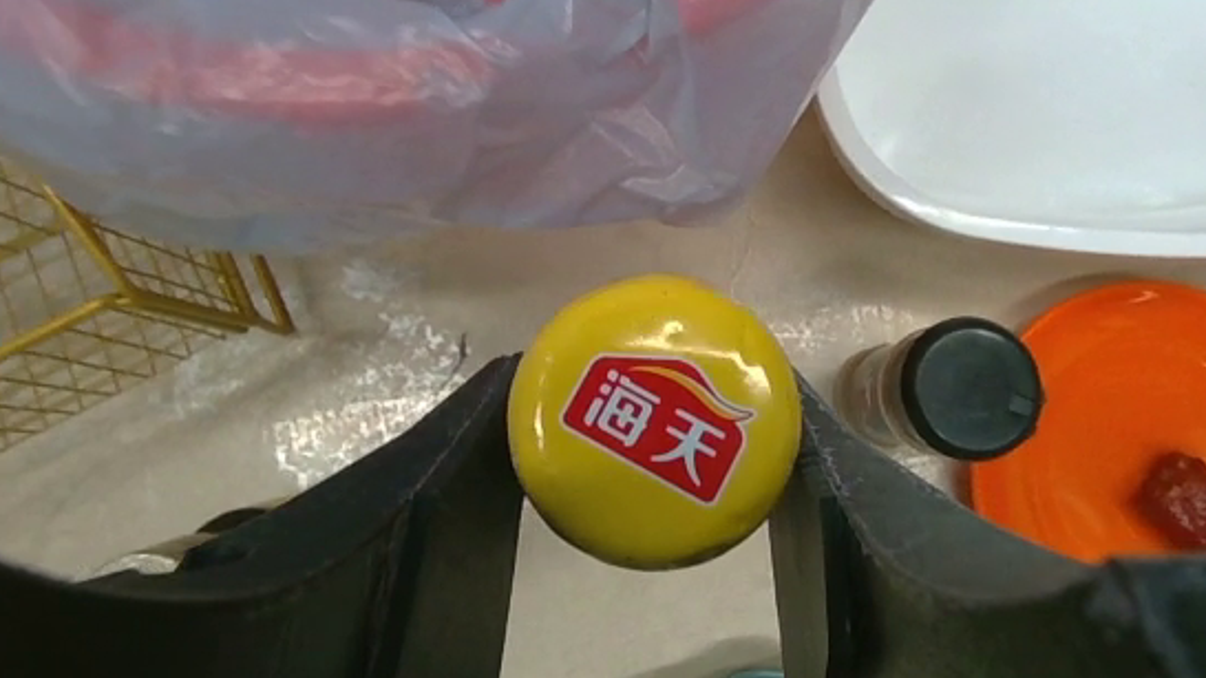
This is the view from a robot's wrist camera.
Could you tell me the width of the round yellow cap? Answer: About 1.3 inches.
